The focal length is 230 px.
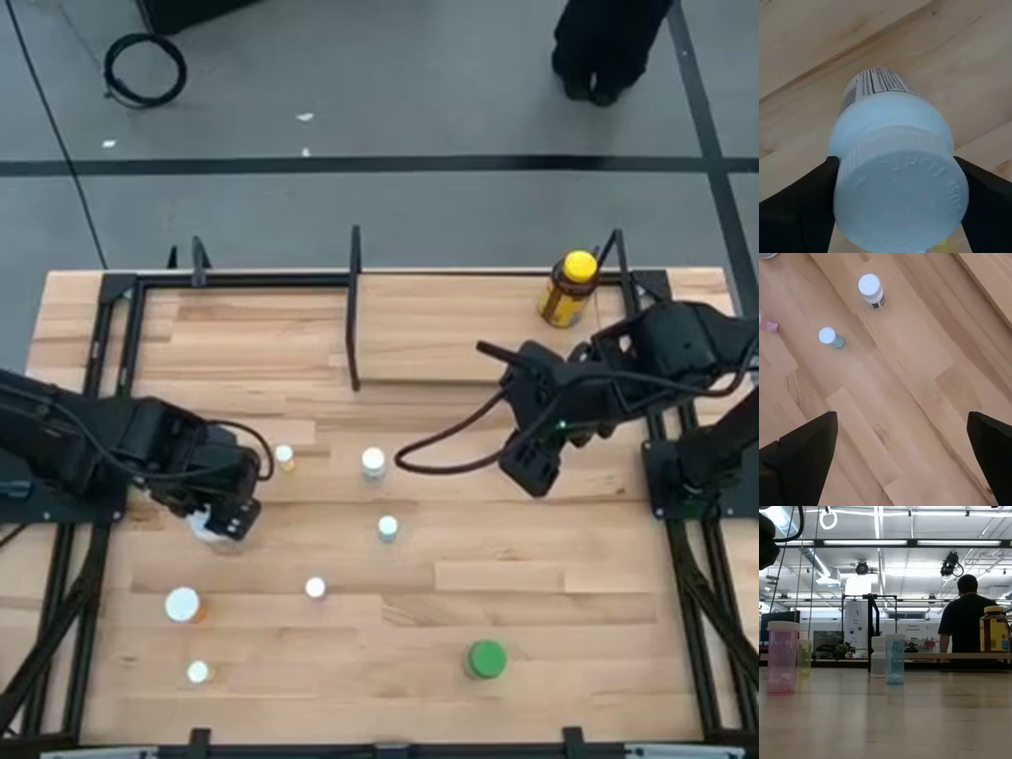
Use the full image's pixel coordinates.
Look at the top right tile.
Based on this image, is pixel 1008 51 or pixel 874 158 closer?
pixel 874 158

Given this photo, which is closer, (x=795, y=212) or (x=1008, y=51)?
(x=795, y=212)

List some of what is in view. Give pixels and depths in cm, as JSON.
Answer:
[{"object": "large white labelled bottle", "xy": [895, 176], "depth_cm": 7.8}]

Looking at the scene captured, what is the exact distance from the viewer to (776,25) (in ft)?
0.546

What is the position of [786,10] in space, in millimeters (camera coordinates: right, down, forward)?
(-73, -86, 164)

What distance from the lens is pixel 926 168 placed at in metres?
0.078

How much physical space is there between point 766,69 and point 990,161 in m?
0.238

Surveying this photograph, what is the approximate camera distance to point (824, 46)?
0.178m

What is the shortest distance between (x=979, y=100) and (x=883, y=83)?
0.422ft

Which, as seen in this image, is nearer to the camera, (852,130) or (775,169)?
(852,130)

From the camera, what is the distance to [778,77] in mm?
182

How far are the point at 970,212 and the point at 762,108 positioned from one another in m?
0.179

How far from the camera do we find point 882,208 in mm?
81

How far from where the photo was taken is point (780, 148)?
0.206 metres

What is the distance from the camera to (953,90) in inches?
8.31

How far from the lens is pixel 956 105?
0.715 ft

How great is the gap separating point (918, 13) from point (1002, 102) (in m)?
0.117

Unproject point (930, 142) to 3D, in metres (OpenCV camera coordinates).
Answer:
(0.016, 0.006, 0.081)
